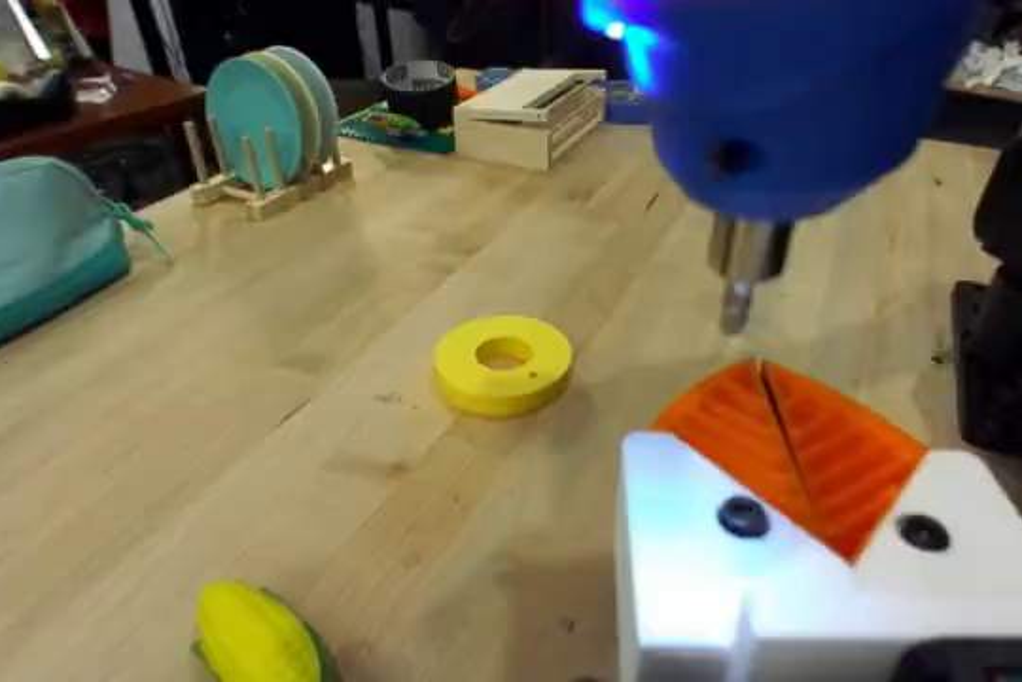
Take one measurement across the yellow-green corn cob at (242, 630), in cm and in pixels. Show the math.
Real size ≈ 4.9 cm
Opposite edges: (197, 630), (315, 630)
Size in pixels = 315 − 197 = 118 px
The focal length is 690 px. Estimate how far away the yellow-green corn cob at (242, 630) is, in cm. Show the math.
Depth = focal length × real size / size in pixels = 690 × 4.9 / 118 = 28.7 cm
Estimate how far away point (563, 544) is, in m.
0.348
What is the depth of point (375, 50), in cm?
294.6
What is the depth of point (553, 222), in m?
0.648
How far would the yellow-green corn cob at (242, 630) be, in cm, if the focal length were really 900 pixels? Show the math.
Depth = focal length × real size / size in pixels = 900 × 4.9 / 118 = 37.4 cm
